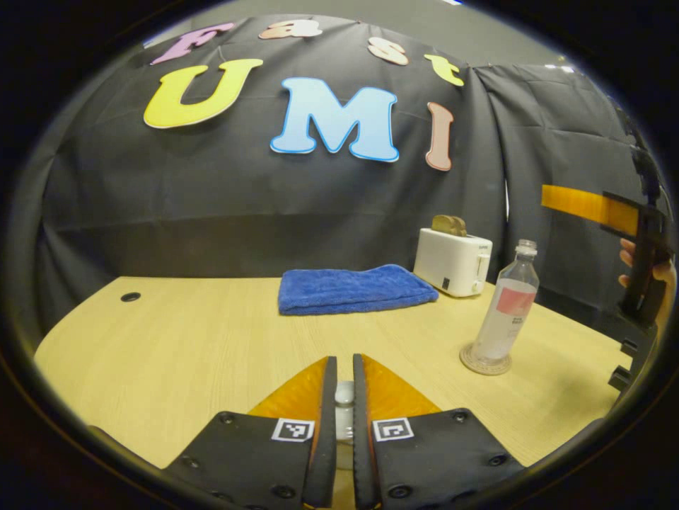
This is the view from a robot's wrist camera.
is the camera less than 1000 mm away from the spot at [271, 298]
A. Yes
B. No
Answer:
A.
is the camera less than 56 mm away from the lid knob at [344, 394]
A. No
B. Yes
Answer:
A.
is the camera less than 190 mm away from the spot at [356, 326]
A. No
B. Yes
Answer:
A.
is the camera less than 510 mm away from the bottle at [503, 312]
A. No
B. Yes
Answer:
B.
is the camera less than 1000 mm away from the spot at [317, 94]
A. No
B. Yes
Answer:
B.
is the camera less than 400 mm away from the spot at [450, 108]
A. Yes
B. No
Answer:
B.
